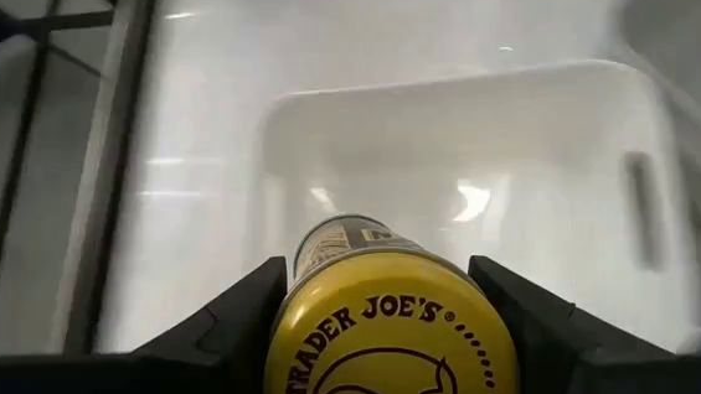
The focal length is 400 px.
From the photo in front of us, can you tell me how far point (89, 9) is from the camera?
5.278ft

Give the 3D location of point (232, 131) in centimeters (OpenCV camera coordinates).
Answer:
(-9.5, -5.3, 32.4)

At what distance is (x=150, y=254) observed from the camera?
0.313 m

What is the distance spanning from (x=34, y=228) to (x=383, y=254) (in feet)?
5.787

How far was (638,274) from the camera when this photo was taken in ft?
0.727

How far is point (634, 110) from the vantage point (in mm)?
203

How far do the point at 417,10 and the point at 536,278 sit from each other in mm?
215

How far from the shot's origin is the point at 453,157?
0.279 meters

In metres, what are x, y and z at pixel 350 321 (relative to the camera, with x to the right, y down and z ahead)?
(0.000, 0.021, 0.067)

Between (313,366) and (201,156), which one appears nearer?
(313,366)

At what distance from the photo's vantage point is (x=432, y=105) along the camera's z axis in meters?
0.293

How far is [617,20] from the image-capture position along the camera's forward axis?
278 mm

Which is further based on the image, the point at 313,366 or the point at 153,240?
the point at 153,240

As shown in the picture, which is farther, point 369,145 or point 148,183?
point 148,183

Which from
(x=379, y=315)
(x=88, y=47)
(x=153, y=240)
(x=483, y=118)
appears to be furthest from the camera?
(x=88, y=47)

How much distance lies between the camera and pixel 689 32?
262 millimetres

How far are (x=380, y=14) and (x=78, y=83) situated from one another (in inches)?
64.35

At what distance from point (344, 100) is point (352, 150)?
0.041 meters

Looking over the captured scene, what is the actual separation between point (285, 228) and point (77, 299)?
177mm

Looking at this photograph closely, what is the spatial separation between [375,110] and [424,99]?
0.037 m

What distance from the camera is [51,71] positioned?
1.575 m

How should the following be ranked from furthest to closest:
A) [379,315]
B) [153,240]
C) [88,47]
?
1. [88,47]
2. [153,240]
3. [379,315]

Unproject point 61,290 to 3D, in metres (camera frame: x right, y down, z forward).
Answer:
(-0.234, 0.076, 0.314)
